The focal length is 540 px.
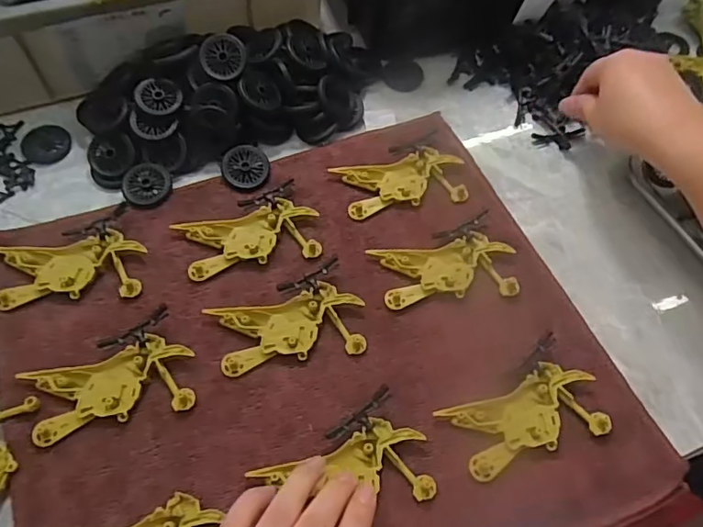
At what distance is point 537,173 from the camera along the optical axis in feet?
1.54

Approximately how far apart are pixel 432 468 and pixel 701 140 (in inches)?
10.23

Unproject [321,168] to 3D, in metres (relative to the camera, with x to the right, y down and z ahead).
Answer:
(-0.025, -0.079, 0.453)

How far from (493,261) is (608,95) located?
0.478ft

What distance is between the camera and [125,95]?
0.44 metres

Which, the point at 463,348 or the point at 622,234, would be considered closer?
the point at 463,348

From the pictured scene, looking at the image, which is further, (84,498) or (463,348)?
(463,348)

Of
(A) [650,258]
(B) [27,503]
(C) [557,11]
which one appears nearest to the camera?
(B) [27,503]

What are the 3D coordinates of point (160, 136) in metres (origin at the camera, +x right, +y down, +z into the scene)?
(-0.155, -0.103, 0.441)

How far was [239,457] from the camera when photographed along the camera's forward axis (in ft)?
1.12

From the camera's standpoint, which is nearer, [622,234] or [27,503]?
[27,503]

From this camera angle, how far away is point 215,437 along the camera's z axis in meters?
0.35

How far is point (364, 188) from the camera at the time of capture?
0.44 metres

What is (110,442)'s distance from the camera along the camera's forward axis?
0.34 metres

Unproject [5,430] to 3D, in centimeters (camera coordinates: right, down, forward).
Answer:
(-21.9, 10.5, 34.4)

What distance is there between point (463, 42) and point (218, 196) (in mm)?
290

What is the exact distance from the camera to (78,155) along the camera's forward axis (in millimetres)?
457

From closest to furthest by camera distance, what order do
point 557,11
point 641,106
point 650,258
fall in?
1. point 641,106
2. point 650,258
3. point 557,11

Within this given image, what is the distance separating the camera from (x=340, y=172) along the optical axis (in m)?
0.45

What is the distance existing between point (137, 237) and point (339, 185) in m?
0.16

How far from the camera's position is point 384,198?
0.44m

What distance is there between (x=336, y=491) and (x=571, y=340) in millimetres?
198

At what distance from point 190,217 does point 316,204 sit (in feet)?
0.32
